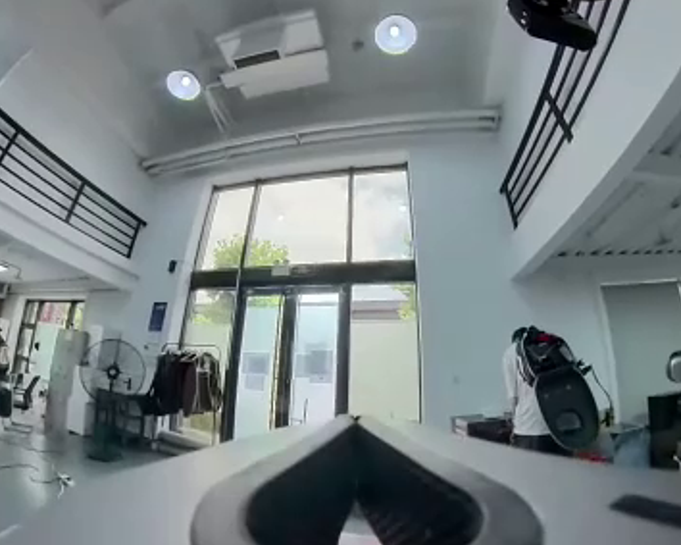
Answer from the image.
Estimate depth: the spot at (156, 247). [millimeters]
4521
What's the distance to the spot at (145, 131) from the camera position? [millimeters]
4596
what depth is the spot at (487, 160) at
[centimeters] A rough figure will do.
376
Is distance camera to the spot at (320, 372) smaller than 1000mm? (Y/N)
N
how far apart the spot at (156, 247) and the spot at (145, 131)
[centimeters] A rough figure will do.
228
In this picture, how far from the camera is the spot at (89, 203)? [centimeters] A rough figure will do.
372
